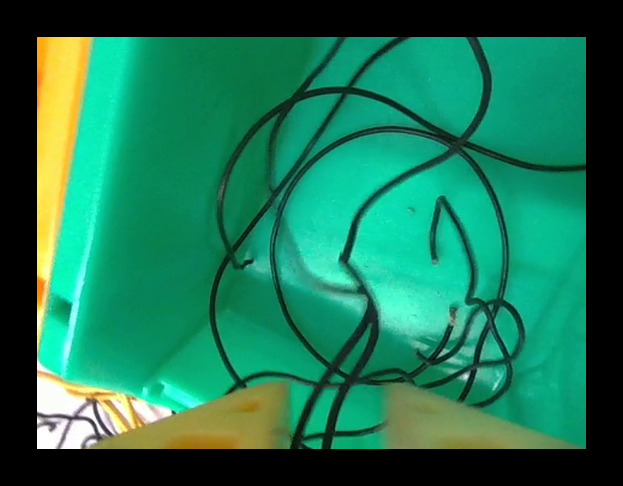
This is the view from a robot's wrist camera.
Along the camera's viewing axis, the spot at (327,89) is 0.146 metres out.
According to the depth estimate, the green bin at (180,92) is 0.099 metres from the camera.
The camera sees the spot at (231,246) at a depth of 0.157 metres.
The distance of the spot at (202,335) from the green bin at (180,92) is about 0.090 metres.
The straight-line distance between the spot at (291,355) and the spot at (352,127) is 0.082 metres.
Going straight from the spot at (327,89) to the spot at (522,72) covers 0.057 metres.
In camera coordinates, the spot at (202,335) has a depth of 0.162 metres.
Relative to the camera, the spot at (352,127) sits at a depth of 0.148 metres.
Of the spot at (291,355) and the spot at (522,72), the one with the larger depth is the spot at (291,355).
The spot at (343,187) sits 0.154 metres from the camera.
